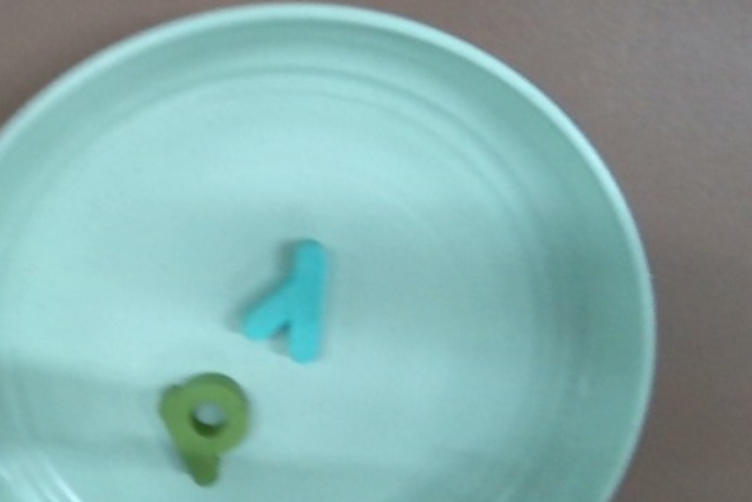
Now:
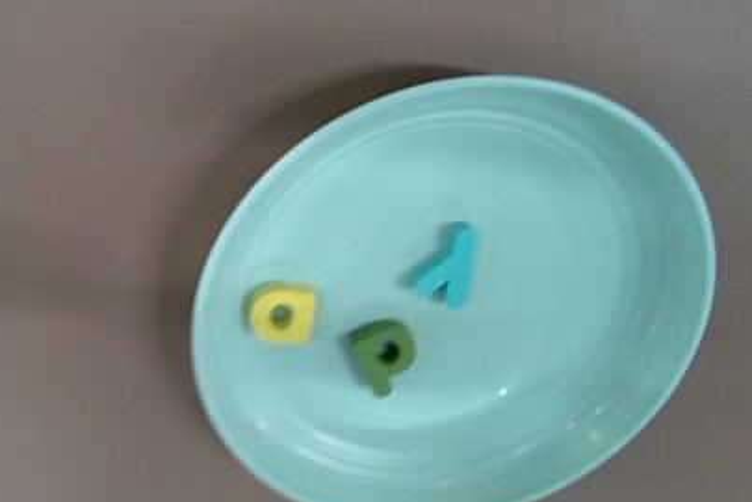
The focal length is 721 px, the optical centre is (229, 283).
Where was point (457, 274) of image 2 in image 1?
[303, 311]
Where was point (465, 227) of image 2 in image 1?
[311, 246]
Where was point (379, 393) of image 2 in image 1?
[202, 479]
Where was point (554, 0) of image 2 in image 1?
out of view
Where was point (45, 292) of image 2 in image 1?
out of view
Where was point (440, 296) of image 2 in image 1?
[282, 342]
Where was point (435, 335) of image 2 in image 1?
[278, 399]
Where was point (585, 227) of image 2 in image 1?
[476, 257]
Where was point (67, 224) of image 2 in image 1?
out of view
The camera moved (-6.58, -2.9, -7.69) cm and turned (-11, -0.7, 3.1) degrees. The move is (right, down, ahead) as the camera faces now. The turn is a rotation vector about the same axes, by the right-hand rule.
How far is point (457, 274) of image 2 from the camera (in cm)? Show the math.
Match in image 1: (303, 311)
Lens distortion: small
Corrected for the turn = (303, 311) rotated by (11, 0.7, -3.1) degrees = (310, 167)
Parallax in x = 310 - 457 = -147 px
Pixels from centre = 310 - 229 = 81 px
Depth = (focal length × move right - pixels from centre × move ahead) / parallax = (721 × (-6.58) - 81 × (-7.69)) / (-147) = (-4744.18 - (-622.89)) / (-147) = -4121.29 / (-147) = 28.0 cm
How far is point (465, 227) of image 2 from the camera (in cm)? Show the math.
Match in image 1: (311, 246)
Lens distortion: small
Corrected for the turn = (311, 246) rotated by (11, 0.7, -3.1) degrees = (317, 99)
Parallax in x = 317 - 465 = -148 px
Pixels from centre = 317 - 229 = 88 px
Depth = (focal length × move right - pixels from centre × move ahead) / parallax = (721 × (-6.58) - 88 × (-7.69)) / (-148) = (-4744.18 - (-676.72)) / (-148) = -4067.46 / (-148) = 27.5 cm
